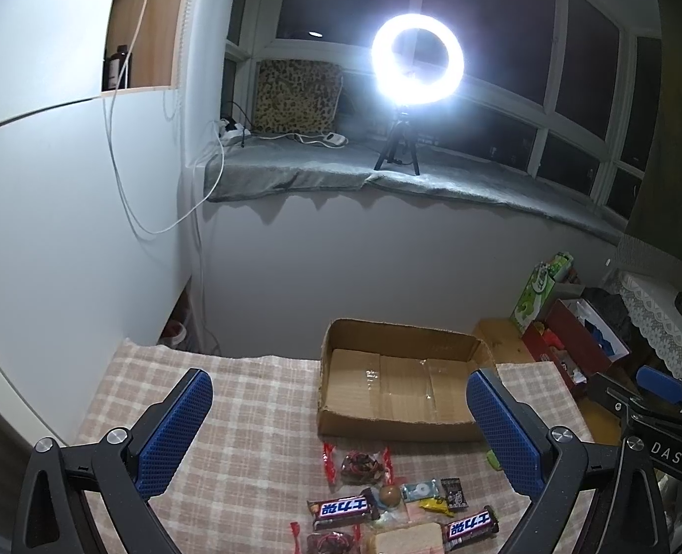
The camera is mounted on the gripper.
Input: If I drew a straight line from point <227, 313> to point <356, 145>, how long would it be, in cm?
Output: ~74.8 cm
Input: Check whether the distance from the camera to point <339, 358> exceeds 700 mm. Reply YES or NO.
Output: NO
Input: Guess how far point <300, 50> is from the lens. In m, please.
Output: 1.072 m, roughly.
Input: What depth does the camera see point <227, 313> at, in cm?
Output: The camera is 91.6 cm from point <227, 313>.
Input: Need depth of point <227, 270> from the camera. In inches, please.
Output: Close to 32.7 in.
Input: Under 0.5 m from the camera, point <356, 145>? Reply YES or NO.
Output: NO
